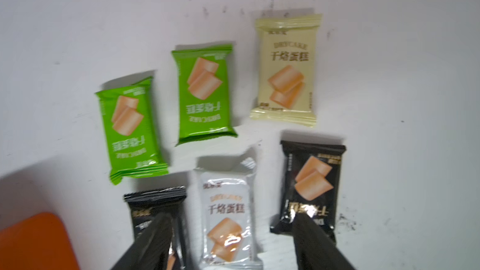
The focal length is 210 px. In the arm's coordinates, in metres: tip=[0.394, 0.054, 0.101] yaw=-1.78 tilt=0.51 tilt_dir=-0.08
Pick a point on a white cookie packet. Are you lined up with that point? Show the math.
White cookie packet: pixel (226, 188)
Spot straight below the gripper: (237, 175)
Offset right in the image ~ -0.009 m
Offset up in the image ~ -0.010 m
Image right, in the arm's axes = (cos(yaw), sin(yaw)) = (cos(-1.78), sin(-1.78)) = (-0.208, -0.978)
Image up, in the arm's axes = (-sin(yaw), cos(yaw)) = (0.978, -0.208)
Move = offset right * image right + offset up * image up = -0.009 * (-0.208, -0.978) + (-0.010) * (0.978, -0.208) = (-0.008, 0.011) m
Goal = tip + move = (0.394, 0.054) + (-0.008, 0.011) = (0.386, 0.065) m
Length of the move = sqrt((-0.008)**2 + 0.011**2) = 0.014 m
Lined up (within 0.02 m)? 0.014 < 0.02, so yes
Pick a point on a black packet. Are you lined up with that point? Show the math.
Black packet: pixel (319, 207)
Spot straight below the gripper: (237, 175)
Offset right in the image ~ 0.066 m
Offset up in the image ~ -0.022 m
Image right, in the arm's axes = (cos(yaw), sin(yaw)) = (cos(-1.78), sin(-1.78)) = (-0.208, -0.978)
Image up, in the arm's axes = (-sin(yaw), cos(yaw)) = (0.978, -0.208)
Move = offset right * image right + offset up * image up = 0.066 * (-0.208, -0.978) + (-0.022) * (0.978, -0.208) = (-0.035, -0.060) m
Goal = tip + move = (0.394, 0.054) + (-0.035, -0.060) = (0.359, -0.006) m
Length of the move = sqrt((-0.035)**2 + (-0.060)**2) = 0.069 m
Lined up (within 0.02 m)? 0.069 >= 0.02, so no
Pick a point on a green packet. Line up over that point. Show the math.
Green packet: pixel (126, 106)
Spot straight below the gripper: (237, 175)
Offset right in the image ~ -0.098 m
Offset up in the image ~ 0.054 m
Image right, in the arm's axes = (cos(yaw), sin(yaw)) = (cos(-1.78), sin(-1.78)) = (-0.208, -0.978)
Image up, in the arm's axes = (-sin(yaw), cos(yaw)) = (0.978, -0.208)
Move = offset right * image right + offset up * image up = -0.098 * (-0.208, -0.978) + 0.054 * (0.978, -0.208) = (0.073, 0.085) m
Goal = tip + move = (0.394, 0.054) + (0.073, 0.085) = (0.467, 0.139) m
Length of the move = sqrt(0.073**2 + 0.085**2) = 0.112 m
Lined up to begin with (within 0.02 m)? 0.112 >= 0.02, so no
